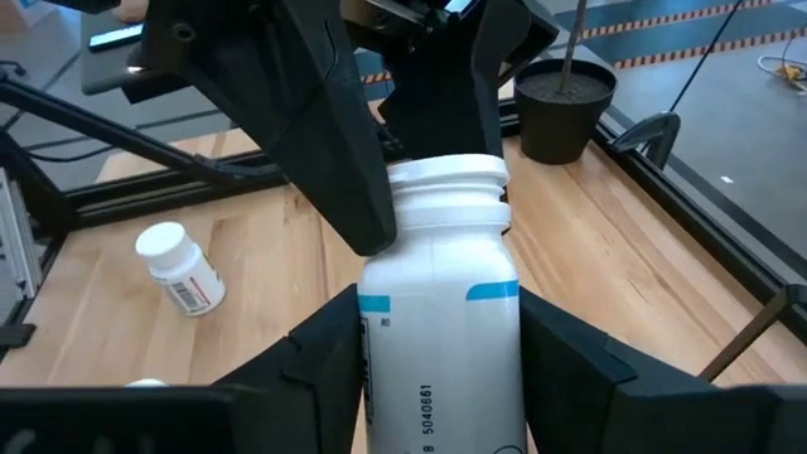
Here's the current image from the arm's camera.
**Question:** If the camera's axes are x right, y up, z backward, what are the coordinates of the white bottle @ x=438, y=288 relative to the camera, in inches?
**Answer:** 0.3, -0.5, -3.2

